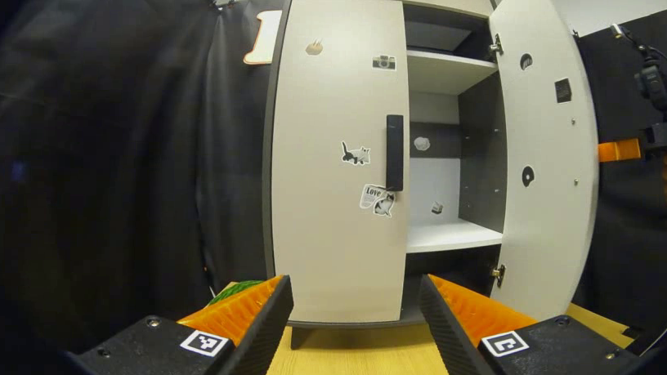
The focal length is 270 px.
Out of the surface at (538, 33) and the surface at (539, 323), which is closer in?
The surface at (539, 323), I think.
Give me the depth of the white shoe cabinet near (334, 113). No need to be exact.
0.43m or so.
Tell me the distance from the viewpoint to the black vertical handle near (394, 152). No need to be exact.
Around 0.40m.
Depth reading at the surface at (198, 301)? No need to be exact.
Maybe 0.79m.
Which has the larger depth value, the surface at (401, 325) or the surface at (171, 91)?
The farther one is the surface at (171, 91).
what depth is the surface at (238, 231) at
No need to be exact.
About 0.88m from the camera.
